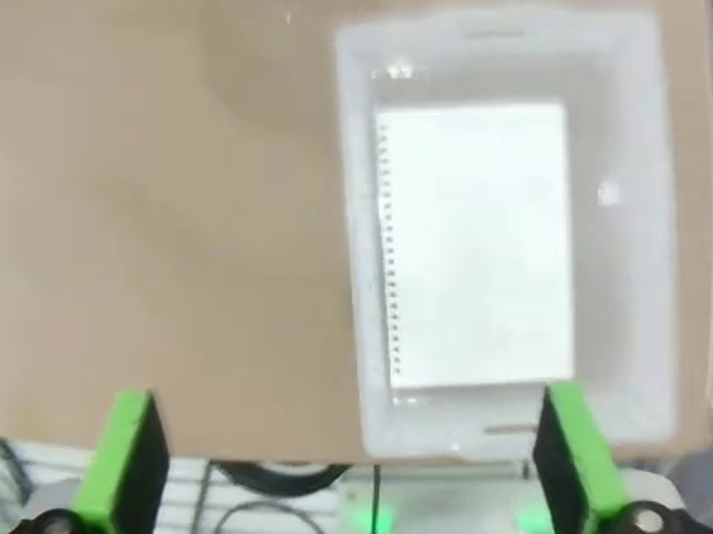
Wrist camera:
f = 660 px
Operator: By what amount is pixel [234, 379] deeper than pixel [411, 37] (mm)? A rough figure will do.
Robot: about 108mm
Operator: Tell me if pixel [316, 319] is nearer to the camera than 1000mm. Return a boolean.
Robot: true
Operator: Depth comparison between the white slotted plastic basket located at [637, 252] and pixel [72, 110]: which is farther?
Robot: pixel [72, 110]
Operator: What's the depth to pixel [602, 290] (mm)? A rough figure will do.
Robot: about 480mm
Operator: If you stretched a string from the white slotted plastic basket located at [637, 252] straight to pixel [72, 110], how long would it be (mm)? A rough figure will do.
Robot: about 465mm
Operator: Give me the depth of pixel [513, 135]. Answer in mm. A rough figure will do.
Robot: about 477mm
